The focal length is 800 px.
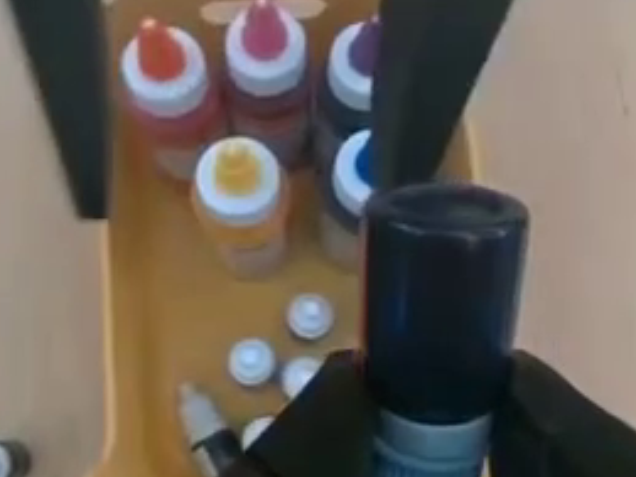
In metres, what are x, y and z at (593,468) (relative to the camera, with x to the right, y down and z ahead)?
(0.025, 0.021, 0.071)

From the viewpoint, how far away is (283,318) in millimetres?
346

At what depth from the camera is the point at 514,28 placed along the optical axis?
38.8 cm

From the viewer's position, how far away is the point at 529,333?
352 millimetres

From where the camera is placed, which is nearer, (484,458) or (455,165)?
(484,458)

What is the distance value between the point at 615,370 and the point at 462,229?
295 millimetres

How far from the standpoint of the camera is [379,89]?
0.119 meters

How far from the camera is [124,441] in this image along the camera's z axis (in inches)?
11.45

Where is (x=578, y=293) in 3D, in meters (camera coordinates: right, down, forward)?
(0.118, 0.025, 0.357)

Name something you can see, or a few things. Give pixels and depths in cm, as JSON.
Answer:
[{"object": "dark bottle", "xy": [443, 281], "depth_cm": 8.7}]

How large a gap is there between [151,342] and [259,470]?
0.273m

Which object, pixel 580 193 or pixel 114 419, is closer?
pixel 114 419

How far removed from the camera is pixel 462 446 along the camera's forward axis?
3.71 inches

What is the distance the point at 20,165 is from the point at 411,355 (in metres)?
0.313

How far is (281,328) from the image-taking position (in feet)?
1.132

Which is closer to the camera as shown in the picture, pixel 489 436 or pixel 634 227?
pixel 489 436

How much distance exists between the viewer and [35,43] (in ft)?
0.311

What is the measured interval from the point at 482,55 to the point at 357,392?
0.154ft
